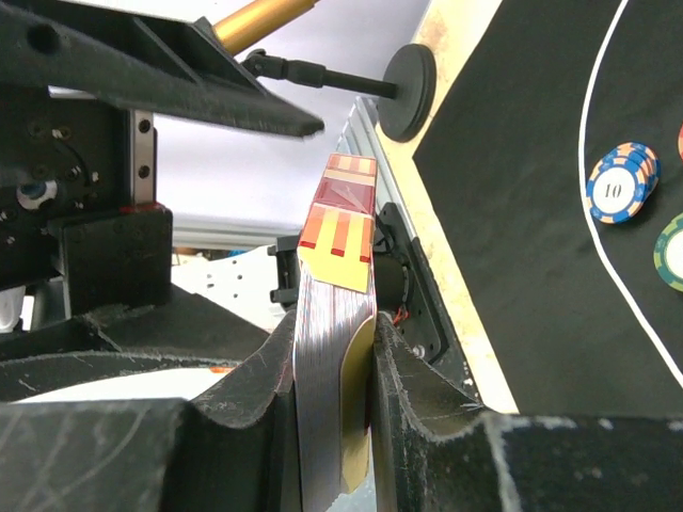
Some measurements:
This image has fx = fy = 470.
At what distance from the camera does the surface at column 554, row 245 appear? Estimated at 34 cm.
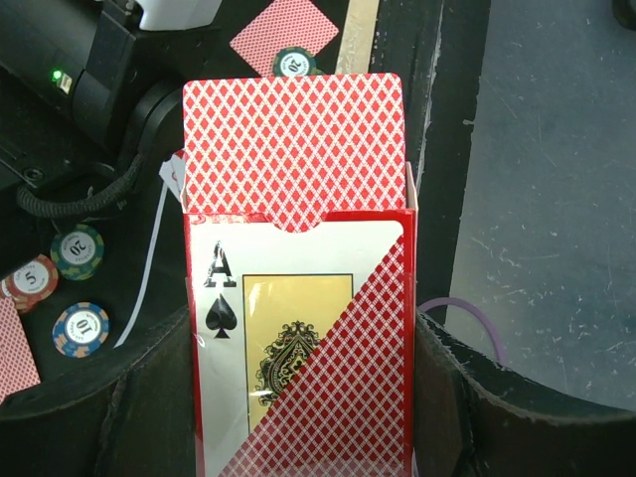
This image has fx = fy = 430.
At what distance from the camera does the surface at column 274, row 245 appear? Estimated at 12 cm.
